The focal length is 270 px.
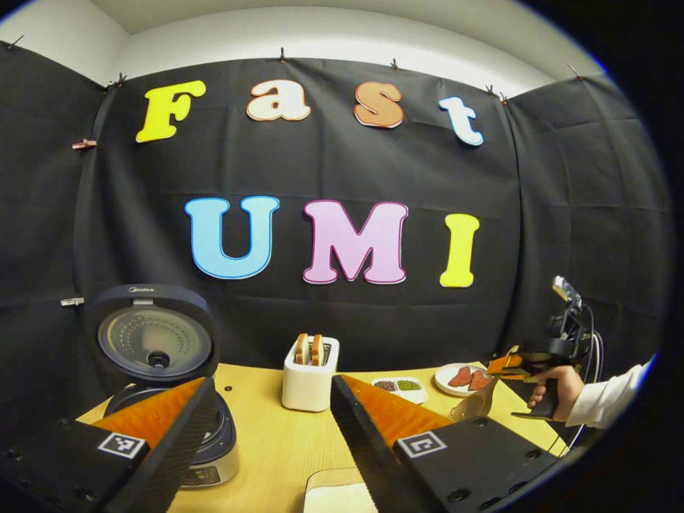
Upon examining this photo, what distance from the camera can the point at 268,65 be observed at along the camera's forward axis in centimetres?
87.0

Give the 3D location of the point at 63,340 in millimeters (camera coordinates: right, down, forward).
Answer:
(-999, 369, 556)

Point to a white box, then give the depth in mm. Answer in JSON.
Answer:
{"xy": [310, 379], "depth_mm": 584}

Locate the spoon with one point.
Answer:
(473, 405)

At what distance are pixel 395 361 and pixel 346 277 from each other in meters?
0.435

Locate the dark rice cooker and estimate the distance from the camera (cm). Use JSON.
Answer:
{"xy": [205, 454], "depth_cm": 24.1}

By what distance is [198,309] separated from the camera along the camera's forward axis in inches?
13.89

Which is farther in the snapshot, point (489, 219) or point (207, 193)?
point (489, 219)

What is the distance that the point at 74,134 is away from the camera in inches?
23.21

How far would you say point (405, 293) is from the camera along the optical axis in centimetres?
95.6

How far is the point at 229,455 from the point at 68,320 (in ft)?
3.049

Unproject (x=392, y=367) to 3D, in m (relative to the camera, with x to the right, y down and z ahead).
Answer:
(0.219, 0.485, 0.986)

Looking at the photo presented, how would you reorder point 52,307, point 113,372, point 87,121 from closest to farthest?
point 113,372 → point 52,307 → point 87,121

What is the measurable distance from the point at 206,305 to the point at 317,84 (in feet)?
3.374

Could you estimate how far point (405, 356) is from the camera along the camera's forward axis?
38.86 inches

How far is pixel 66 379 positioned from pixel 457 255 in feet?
5.279

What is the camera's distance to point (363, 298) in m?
0.936

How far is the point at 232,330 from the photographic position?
2.912 ft

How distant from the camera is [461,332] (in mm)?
1014

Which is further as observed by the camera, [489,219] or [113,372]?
[489,219]
